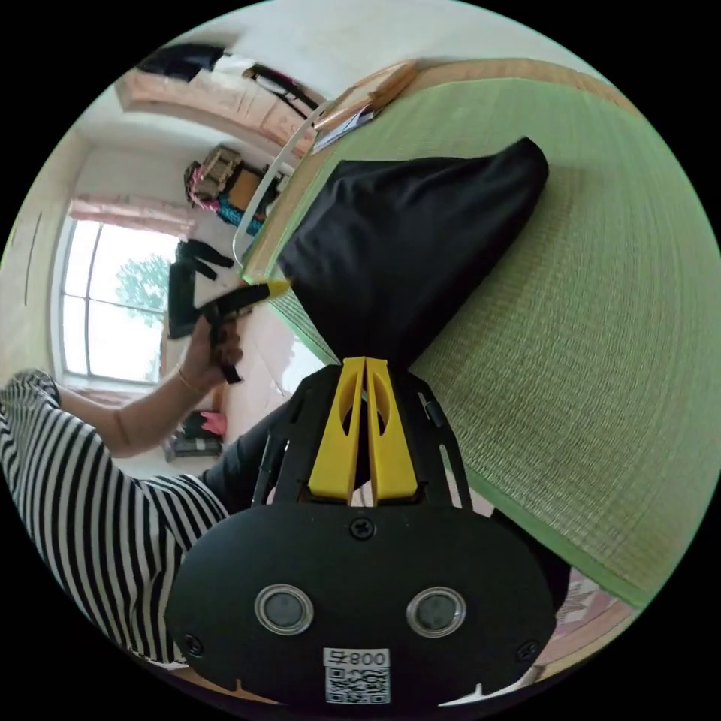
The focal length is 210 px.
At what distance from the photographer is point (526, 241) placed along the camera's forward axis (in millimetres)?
156

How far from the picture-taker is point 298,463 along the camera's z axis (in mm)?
65

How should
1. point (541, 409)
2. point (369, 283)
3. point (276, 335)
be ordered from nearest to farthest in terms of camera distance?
1. point (541, 409)
2. point (369, 283)
3. point (276, 335)

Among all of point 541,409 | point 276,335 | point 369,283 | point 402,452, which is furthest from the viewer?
point 276,335

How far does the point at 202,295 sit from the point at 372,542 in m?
3.24

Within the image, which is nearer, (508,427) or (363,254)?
(508,427)

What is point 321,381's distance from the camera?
0.10 m

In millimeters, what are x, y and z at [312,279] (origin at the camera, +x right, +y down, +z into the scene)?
(-79, -132, 301)

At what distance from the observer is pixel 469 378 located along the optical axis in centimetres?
18.1

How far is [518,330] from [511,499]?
0.486 feet

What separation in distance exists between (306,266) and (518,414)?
1.145 feet

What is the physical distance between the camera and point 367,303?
23.5 centimetres

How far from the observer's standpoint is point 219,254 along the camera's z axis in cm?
212.1

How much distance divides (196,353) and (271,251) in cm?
47.0

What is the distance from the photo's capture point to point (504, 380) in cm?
16.0

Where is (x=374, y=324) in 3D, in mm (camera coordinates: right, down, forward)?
(10, -46, 224)

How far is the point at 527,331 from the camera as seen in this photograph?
0.15 meters

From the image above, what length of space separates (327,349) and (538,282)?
270mm

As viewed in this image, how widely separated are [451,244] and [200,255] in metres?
3.03

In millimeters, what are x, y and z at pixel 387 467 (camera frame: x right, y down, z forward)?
(8, 34, 66)

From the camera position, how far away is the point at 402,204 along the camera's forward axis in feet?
0.75

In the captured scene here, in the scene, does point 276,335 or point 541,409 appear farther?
point 276,335

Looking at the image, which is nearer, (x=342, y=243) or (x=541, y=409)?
(x=541, y=409)
